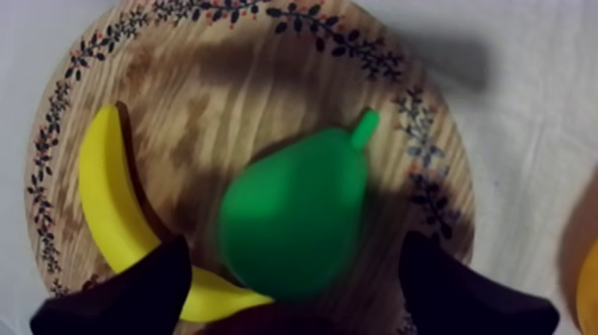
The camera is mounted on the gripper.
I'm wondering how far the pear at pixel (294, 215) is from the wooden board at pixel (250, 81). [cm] 8.4 cm
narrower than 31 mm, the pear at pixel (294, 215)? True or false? false
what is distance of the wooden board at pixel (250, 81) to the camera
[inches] 7.1 in
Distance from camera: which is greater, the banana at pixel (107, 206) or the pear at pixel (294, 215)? the banana
